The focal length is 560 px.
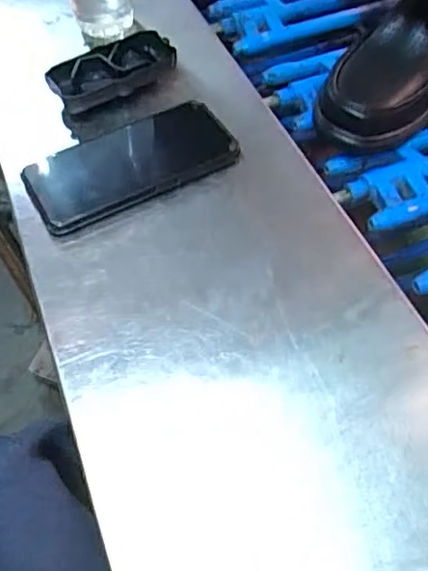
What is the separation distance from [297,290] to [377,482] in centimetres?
13.8

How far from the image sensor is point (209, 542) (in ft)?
1.00

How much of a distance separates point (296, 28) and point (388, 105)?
8.93 inches

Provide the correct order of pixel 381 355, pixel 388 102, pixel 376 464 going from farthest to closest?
pixel 388 102, pixel 381 355, pixel 376 464

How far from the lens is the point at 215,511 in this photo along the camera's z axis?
0.31 metres

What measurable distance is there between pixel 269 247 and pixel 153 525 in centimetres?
20.4

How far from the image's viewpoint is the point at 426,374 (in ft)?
1.13

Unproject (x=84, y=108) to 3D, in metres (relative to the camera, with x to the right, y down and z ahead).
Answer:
(-0.112, -0.153, 0.497)

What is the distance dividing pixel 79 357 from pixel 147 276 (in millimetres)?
78

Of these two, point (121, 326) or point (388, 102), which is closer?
point (121, 326)

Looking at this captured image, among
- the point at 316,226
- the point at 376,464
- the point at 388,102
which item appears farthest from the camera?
the point at 388,102

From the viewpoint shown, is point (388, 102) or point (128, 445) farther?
point (388, 102)

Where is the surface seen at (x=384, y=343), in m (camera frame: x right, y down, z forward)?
(0.110, 0.038, 0.358)

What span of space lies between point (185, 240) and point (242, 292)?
63mm

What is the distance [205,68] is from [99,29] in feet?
0.38

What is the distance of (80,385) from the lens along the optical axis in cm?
35.4

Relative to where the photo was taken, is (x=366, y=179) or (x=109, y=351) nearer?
(x=109, y=351)

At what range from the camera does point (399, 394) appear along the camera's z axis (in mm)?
337

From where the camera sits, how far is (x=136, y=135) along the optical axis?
0.48 m

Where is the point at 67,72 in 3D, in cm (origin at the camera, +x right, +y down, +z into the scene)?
(-12.9, -18.7, 50.8)

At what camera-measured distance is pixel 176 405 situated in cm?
35.0

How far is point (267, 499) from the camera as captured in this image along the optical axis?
311mm

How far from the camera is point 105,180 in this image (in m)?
0.45
